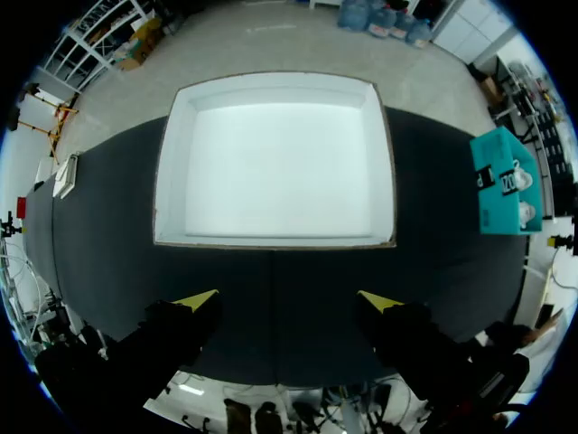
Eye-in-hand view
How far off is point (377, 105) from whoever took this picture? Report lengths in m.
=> Approximately 0.260 m.
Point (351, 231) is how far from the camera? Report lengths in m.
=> Approximately 0.349 m.
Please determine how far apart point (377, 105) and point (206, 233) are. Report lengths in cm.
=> Approximately 39.8 cm.
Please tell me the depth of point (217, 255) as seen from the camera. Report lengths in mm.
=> Approximately 353 mm.
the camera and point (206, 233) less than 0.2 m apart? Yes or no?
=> No.
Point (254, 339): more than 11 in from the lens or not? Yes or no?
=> Yes.
